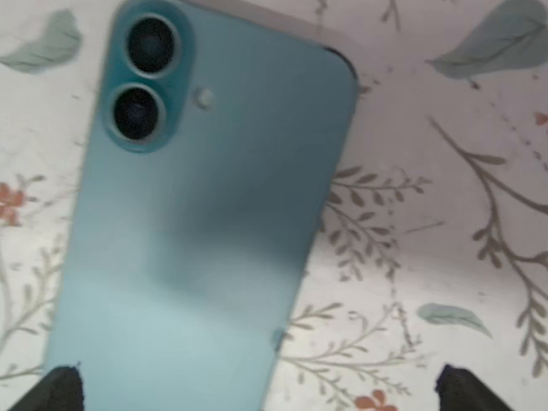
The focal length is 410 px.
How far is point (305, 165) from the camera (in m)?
0.119
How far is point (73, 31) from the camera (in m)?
0.121
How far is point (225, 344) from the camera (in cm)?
13.6
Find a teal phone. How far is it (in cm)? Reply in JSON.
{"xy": [199, 246], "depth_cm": 13.0}
